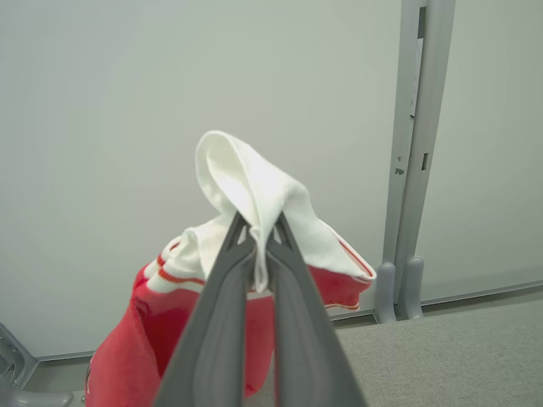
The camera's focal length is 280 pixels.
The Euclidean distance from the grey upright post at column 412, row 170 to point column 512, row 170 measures 0.198 m.
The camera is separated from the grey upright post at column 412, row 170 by 0.529 m.
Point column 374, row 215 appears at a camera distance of 0.571 m.
